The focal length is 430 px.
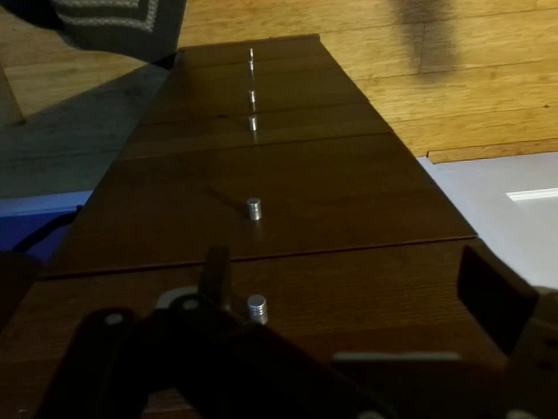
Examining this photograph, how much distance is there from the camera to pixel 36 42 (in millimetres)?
1152

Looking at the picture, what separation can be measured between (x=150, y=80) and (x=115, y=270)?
40.27 inches

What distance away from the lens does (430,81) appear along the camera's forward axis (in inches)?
49.94

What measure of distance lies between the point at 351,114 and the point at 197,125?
222 mm

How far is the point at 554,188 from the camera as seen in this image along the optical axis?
1.19 metres

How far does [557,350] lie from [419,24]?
1264mm

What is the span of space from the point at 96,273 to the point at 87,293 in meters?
0.03

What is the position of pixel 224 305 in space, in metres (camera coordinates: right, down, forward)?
(-0.017, 0.030, 0.132)

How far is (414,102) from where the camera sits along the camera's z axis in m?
1.30

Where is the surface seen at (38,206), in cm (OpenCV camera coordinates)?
(-79.8, -0.9, 138.5)

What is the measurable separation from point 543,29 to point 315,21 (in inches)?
24.97

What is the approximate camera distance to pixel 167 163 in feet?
1.66

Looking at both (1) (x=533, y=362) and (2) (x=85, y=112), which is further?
(2) (x=85, y=112)

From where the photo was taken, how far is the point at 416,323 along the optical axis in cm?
26.1

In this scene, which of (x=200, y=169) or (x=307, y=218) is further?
(x=200, y=169)

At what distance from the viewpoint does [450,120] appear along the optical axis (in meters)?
1.34

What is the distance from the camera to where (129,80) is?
4.023 ft

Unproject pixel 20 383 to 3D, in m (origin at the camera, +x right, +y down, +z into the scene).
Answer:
(-0.151, 0.101, 0.243)

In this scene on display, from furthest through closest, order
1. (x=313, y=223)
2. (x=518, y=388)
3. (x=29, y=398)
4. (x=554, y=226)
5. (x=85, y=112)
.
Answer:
1. (x=85, y=112)
2. (x=554, y=226)
3. (x=313, y=223)
4. (x=29, y=398)
5. (x=518, y=388)

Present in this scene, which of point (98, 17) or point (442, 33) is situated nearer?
point (98, 17)

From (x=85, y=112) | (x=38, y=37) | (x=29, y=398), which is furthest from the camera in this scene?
(x=85, y=112)

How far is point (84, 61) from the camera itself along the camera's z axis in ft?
3.91

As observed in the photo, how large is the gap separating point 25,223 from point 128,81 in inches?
21.88
